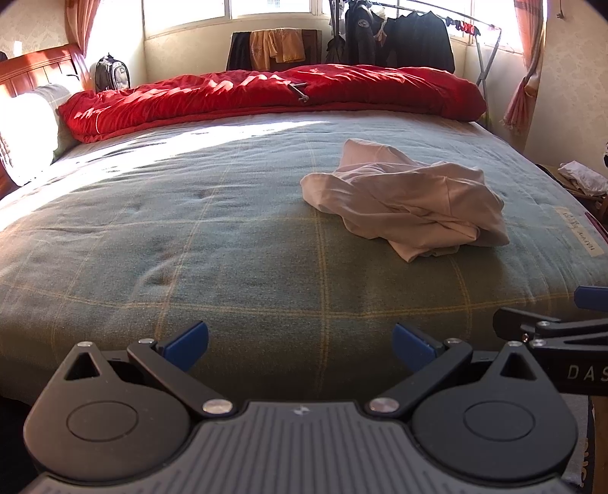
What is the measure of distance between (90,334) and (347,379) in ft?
0.868

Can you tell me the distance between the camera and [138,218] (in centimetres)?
37.9

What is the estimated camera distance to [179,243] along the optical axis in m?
0.329

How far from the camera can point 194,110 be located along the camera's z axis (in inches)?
33.43

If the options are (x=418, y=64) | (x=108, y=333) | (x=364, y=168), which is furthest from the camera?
(x=418, y=64)

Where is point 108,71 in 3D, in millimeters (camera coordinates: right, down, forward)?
(-1240, -1191, 1204)

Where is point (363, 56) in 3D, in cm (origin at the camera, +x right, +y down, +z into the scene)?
(37.0, -118.4, 134.4)

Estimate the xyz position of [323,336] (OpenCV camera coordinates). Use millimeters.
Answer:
(20, 71, 246)

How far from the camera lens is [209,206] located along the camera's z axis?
0.397 metres

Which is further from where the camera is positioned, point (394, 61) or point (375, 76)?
point (394, 61)

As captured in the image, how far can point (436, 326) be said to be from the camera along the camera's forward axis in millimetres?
252

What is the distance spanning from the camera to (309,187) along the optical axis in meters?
0.338

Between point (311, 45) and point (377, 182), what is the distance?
6.179 ft

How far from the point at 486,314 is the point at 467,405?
0.262 m

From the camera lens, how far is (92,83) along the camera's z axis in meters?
1.117

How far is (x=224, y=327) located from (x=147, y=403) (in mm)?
196

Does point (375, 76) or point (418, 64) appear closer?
point (375, 76)

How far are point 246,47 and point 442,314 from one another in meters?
2.036

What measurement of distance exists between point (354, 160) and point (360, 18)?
157.6 centimetres

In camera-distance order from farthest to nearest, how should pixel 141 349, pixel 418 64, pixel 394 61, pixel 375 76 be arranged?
pixel 394 61, pixel 418 64, pixel 375 76, pixel 141 349

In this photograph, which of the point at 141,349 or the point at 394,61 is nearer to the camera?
the point at 141,349

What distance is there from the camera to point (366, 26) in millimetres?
1249

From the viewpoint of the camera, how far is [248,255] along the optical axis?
1.026 ft
